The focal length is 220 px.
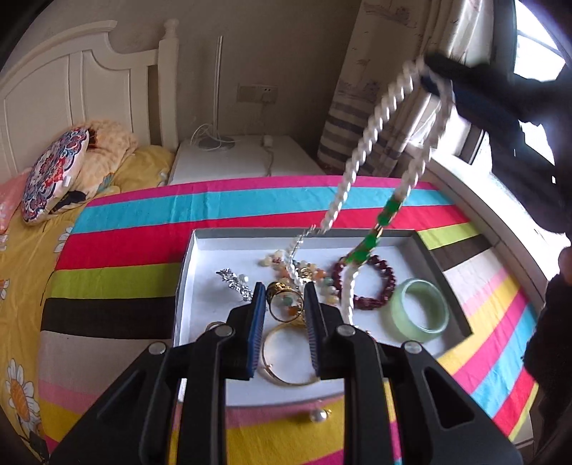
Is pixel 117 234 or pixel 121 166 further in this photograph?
pixel 121 166

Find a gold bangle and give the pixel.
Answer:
(286, 358)

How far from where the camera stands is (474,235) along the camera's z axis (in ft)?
1.201

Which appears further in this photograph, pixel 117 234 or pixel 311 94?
pixel 311 94

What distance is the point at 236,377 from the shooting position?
0.218ft

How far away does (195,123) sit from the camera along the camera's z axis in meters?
0.812

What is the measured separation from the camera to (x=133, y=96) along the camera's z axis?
59.4cm

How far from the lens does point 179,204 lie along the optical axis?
0.967 feet

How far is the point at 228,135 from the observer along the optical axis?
900 millimetres

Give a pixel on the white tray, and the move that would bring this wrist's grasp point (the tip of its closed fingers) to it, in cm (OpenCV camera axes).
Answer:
(186, 286), offset (-8.9, 1.1, 5.1)

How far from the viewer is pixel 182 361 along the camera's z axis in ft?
0.215

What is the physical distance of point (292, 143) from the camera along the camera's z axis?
3.016 ft

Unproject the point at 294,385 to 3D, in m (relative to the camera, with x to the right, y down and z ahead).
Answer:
(0.008, 0.120, 0.149)

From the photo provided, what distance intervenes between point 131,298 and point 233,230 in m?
0.135

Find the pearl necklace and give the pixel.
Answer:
(372, 132)

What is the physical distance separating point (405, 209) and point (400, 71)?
1.745ft

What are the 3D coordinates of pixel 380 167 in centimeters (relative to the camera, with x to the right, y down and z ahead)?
(29.8, -21.2, 62.5)

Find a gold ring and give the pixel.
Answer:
(286, 304)

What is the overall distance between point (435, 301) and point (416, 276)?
5.1 centimetres

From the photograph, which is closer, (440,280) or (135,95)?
(440,280)

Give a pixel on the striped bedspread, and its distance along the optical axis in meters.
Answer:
[143, 229], 0.249 meters

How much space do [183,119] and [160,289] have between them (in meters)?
0.860
